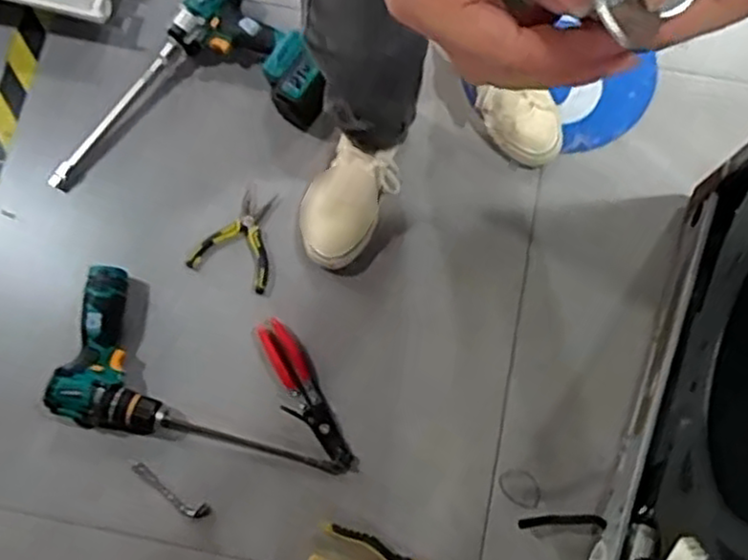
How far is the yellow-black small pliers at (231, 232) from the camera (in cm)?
101.2
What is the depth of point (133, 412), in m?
0.892
